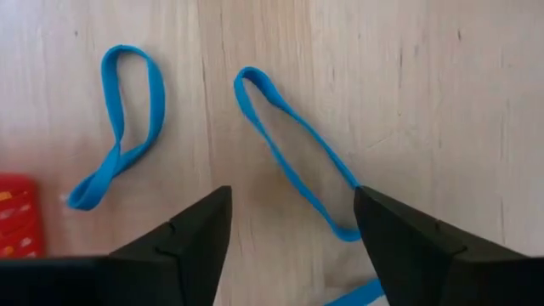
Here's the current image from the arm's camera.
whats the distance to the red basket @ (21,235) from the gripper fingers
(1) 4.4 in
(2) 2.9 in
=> 1
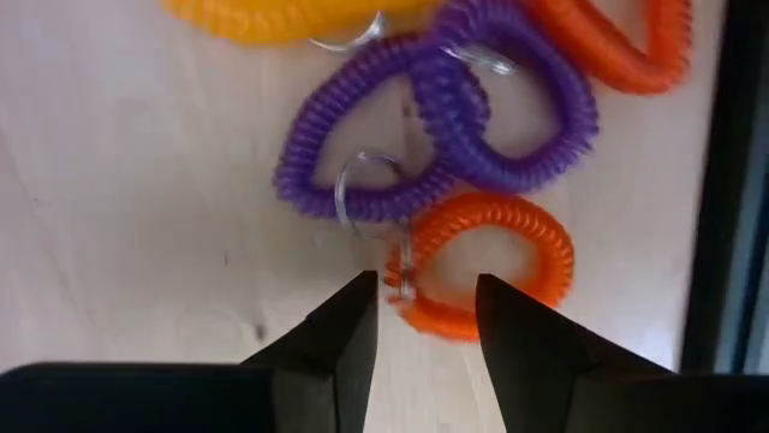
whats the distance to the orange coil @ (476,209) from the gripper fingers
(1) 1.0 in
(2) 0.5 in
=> 1
